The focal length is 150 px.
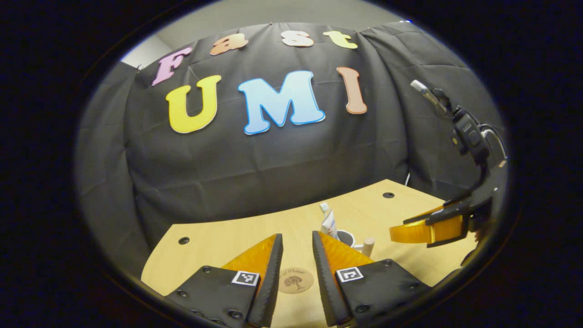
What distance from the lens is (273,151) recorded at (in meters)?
0.709

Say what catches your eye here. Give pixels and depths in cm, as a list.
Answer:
- coaster [295,279]: 24.9 cm
- cup [348,238]: 27.2 cm

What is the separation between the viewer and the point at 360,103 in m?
0.712

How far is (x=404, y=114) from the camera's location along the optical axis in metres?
0.742

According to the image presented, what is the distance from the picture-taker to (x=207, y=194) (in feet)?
2.182

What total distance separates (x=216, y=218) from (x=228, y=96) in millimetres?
753

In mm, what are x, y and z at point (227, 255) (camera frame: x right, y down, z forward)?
(-196, 302, 342)

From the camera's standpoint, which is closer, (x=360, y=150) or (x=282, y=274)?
(x=282, y=274)

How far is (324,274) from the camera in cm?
6.3

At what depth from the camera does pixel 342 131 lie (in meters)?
0.734

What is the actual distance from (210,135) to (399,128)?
3.892 feet

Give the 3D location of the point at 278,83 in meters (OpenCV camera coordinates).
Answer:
(-0.066, -0.525, 0.662)

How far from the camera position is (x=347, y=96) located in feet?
2.321

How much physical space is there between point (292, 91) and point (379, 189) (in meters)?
0.731

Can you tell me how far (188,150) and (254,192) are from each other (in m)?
0.438

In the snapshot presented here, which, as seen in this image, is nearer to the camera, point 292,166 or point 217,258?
point 217,258

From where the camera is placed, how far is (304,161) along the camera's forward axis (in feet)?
2.417

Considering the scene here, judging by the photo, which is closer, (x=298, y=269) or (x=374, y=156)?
(x=298, y=269)
